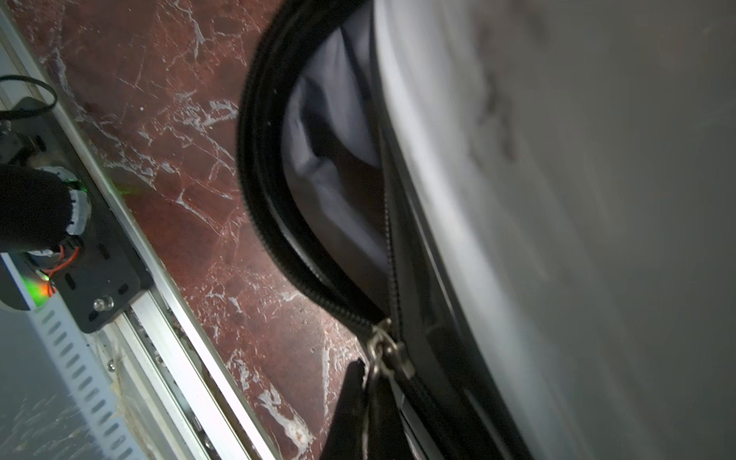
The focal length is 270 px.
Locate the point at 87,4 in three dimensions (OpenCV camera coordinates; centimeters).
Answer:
(-26.2, -19.6, 23.7)

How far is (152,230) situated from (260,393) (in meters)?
0.160

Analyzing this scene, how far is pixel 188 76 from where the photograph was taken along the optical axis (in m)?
0.225

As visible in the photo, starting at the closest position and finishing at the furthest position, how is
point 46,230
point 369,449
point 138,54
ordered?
point 369,449 < point 46,230 < point 138,54

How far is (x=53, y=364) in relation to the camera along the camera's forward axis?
0.771 feet

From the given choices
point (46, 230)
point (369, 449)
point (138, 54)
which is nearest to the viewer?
point (369, 449)

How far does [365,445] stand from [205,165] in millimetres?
231

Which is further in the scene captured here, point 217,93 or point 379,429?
point 217,93

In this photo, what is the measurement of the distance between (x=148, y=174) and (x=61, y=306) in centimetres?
13.8

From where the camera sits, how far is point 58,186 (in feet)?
0.677

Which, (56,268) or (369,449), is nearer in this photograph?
(369,449)

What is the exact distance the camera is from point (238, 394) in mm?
220

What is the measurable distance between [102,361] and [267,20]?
30.8cm

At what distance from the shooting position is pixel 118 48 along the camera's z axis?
0.764ft

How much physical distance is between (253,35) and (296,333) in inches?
9.16

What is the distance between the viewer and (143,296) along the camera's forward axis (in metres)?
0.228

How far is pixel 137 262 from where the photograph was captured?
225mm

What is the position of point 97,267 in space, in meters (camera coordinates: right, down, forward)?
(-0.231, 0.029, 0.222)

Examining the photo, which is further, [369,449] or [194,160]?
[194,160]

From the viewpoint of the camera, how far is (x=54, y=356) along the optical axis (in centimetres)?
23.5

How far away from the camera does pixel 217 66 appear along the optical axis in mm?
222

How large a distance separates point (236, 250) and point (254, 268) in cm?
2.1

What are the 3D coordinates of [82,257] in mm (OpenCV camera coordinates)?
(-247, 22, 224)
